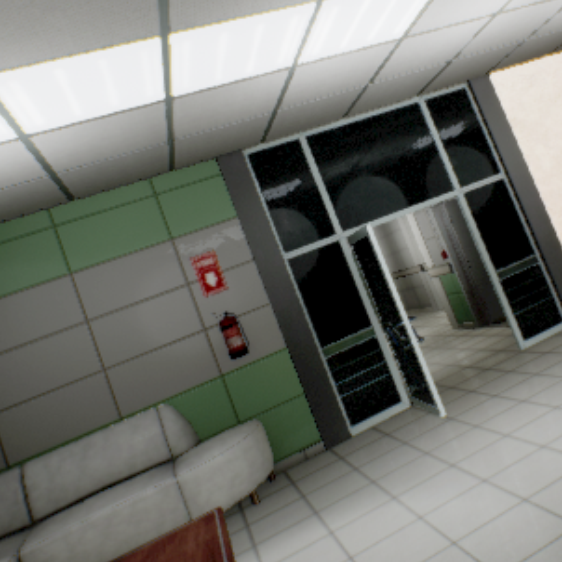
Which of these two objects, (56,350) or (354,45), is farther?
(56,350)

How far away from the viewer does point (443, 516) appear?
3.80m

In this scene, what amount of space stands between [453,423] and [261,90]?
340cm

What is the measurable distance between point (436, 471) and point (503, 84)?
4979 millimetres

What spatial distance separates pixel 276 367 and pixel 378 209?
2.10 meters

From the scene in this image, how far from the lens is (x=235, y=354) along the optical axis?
619 cm

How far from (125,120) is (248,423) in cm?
314

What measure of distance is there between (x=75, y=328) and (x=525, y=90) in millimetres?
5956

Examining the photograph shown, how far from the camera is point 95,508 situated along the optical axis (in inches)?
208

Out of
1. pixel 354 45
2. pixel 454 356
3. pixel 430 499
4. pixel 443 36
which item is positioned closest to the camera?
pixel 430 499

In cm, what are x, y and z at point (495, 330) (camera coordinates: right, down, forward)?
(322, 71, 865)

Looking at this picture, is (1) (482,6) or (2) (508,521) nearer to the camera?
(2) (508,521)

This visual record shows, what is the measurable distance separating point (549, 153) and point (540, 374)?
10.1ft

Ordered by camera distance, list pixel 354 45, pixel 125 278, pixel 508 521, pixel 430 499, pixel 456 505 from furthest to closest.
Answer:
1. pixel 125 278
2. pixel 354 45
3. pixel 430 499
4. pixel 456 505
5. pixel 508 521

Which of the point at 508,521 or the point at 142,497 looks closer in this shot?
the point at 508,521

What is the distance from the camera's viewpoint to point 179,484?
533 cm

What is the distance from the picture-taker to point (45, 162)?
16.2ft

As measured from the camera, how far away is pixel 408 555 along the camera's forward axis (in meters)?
3.55

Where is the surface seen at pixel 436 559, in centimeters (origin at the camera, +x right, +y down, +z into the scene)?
(87, 149, 337)

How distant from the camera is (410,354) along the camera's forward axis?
6020 mm

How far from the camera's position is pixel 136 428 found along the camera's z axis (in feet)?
19.6

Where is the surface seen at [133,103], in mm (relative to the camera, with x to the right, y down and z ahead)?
(-1025, -1282, 4269)

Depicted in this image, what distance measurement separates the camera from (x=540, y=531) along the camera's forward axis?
3.14 metres
